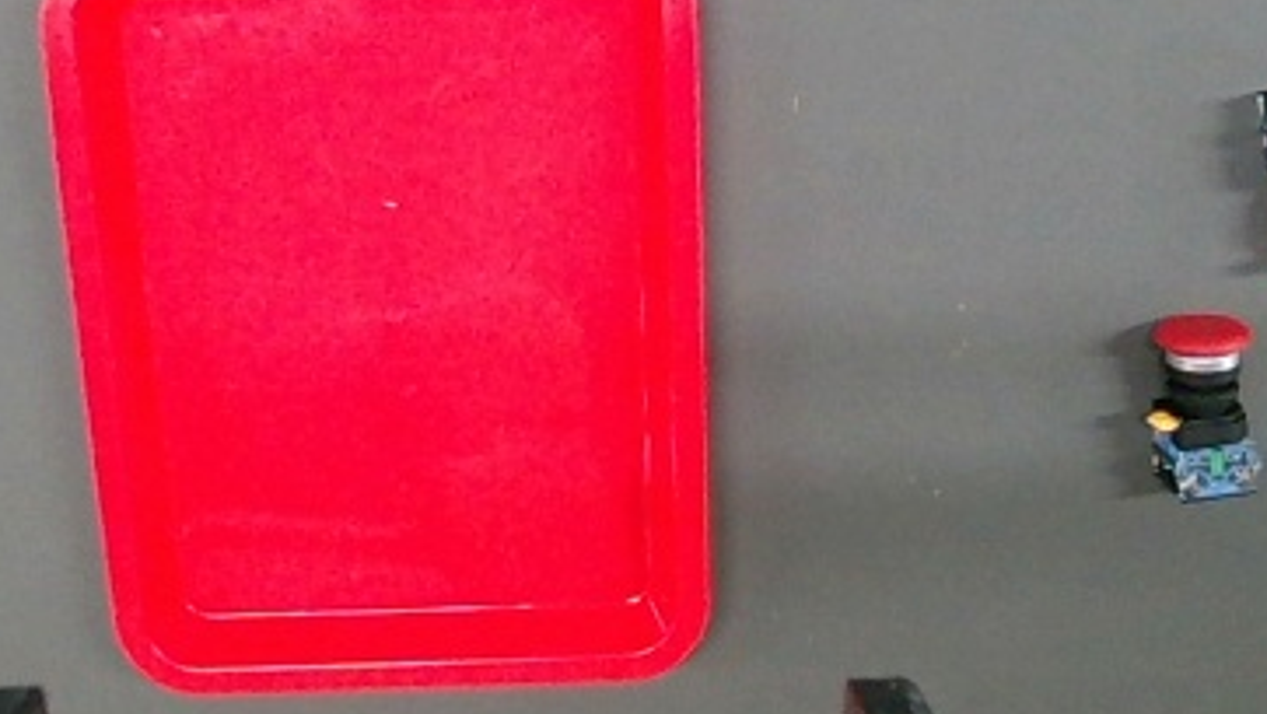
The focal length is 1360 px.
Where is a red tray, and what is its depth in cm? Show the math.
Location: (376, 159)
Edges: (78, 322), (700, 292)
Size in the image = √((700 − 78)² + (322 − 292)²) = 623 px
Actual size ≈ 26.7 cm
Distance = focal length × actual size / size in the image = 1360 × 26.7 / 623 = 58.3 cm
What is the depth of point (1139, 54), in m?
0.57
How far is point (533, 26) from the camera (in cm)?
57.2
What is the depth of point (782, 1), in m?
0.57
